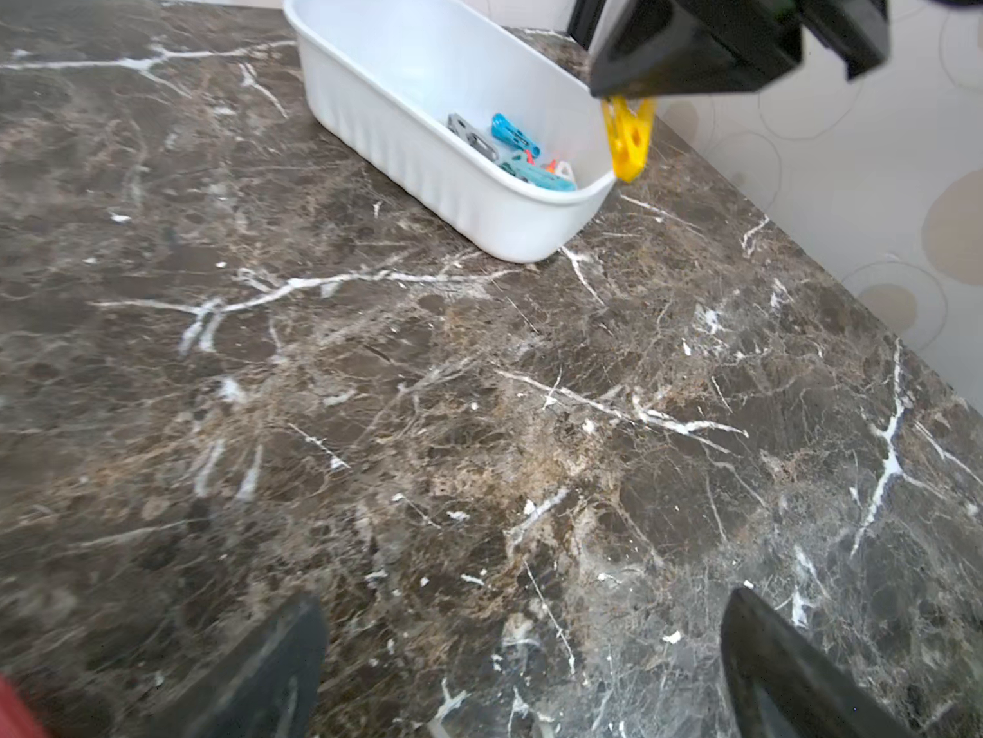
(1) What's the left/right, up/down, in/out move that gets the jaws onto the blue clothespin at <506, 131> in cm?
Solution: 1.2 cm left, 9.0 cm up, 35.8 cm forward.
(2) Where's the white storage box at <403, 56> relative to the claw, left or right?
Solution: Left.
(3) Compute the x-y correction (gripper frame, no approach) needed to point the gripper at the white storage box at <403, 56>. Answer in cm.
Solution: 10.2 cm left, 14.6 cm up.
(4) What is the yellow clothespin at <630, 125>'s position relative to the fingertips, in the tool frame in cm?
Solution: 5.3 cm right, 9.2 cm up, 17.0 cm forward.
